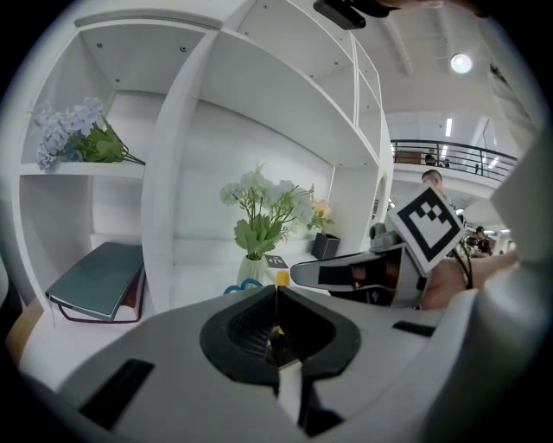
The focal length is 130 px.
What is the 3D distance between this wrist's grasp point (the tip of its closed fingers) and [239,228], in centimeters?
12.8

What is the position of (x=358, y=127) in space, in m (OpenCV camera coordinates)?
(0.258, -0.295, 0.318)

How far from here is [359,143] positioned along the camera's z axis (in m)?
0.365

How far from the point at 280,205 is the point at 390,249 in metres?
0.152

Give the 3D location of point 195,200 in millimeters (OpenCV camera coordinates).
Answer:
(-240, -64, 352)

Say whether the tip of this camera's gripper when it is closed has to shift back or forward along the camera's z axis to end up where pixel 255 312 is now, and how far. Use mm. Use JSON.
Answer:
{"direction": "back", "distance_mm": 36}

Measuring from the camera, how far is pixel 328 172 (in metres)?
0.660

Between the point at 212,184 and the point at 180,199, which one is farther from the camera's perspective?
the point at 212,184

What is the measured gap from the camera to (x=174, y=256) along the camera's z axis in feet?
1.093

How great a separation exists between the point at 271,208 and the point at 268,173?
29.7 centimetres

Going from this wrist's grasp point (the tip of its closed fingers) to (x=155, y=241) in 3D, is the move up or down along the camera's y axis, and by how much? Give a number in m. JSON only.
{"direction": "up", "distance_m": 0.024}

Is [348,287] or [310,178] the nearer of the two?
[348,287]

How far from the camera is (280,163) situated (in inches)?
19.10

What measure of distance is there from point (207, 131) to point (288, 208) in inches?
13.80

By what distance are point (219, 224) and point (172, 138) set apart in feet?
0.970

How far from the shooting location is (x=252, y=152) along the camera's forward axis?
1.354ft

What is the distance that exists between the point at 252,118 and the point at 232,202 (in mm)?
349

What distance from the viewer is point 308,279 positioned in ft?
0.456

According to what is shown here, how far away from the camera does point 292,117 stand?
32.8 cm

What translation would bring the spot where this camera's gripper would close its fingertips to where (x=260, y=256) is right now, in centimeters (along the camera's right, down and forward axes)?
(-3.8, 1.5, 13.7)

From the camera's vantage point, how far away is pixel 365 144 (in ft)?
1.197

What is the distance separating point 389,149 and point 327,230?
1752 mm

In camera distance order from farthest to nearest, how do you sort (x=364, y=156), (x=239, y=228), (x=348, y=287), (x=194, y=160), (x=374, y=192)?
(x=374, y=192) → (x=364, y=156) → (x=194, y=160) → (x=239, y=228) → (x=348, y=287)

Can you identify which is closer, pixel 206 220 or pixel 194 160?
pixel 194 160

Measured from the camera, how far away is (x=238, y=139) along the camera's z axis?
1.227 ft

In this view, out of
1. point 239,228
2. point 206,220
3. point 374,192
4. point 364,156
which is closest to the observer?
point 239,228

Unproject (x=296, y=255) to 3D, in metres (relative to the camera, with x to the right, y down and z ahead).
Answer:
(0.097, 0.159, 0.593)
